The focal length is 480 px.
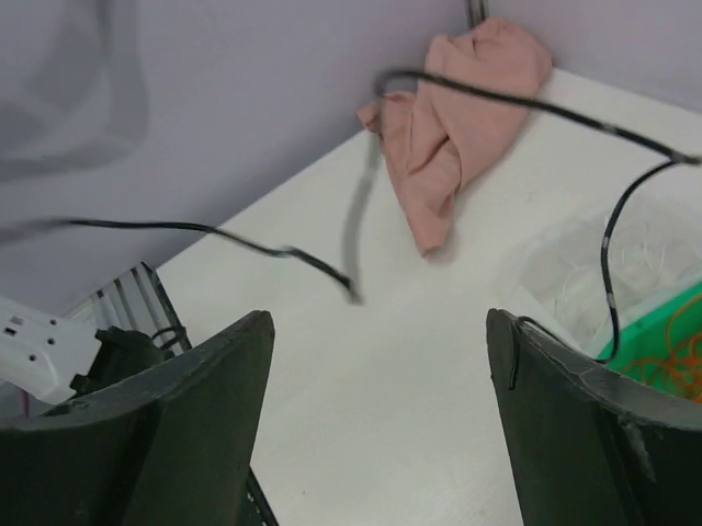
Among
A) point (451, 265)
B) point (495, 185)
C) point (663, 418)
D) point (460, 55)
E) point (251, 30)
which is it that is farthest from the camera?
point (460, 55)

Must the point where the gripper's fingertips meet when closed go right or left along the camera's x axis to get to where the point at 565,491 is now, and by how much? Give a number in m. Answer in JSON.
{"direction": "right", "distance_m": 0.031}

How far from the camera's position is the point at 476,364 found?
47.4 centimetres

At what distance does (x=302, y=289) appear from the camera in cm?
61.8

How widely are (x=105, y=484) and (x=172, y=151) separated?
0.712 metres

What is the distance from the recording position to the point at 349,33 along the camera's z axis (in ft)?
2.472

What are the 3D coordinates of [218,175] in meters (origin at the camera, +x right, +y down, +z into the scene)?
(-0.208, -0.138, 0.765)

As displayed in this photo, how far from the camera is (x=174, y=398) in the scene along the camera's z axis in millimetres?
83

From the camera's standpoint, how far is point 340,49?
76.1 centimetres

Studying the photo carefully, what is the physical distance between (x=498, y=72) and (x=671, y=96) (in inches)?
9.56

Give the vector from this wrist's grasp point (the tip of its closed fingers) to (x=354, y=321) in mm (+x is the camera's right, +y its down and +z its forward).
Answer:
(-3, 52, 409)

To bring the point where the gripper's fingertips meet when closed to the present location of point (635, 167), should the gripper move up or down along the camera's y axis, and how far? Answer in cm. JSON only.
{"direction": "up", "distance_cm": 13.7}

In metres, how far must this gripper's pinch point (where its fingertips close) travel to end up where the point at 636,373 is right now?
0.354

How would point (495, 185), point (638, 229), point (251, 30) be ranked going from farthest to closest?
1. point (251, 30)
2. point (495, 185)
3. point (638, 229)

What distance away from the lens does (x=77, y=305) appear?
0.751 metres

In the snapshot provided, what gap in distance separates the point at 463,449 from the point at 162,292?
0.489 m

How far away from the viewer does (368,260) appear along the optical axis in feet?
2.014

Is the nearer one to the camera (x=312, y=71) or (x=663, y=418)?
(x=663, y=418)

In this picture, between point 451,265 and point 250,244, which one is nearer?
point 451,265

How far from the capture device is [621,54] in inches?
26.04

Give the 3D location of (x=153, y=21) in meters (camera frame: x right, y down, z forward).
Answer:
(-0.248, -0.304, 0.610)

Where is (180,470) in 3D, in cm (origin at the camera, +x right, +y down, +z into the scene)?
(-3.0, 3.6, 8.4)

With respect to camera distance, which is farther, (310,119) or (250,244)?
(310,119)

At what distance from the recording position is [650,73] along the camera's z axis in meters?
0.642

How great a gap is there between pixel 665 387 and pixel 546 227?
0.223 m

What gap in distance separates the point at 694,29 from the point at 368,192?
46.6 centimetres

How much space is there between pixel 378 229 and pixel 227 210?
29.7cm
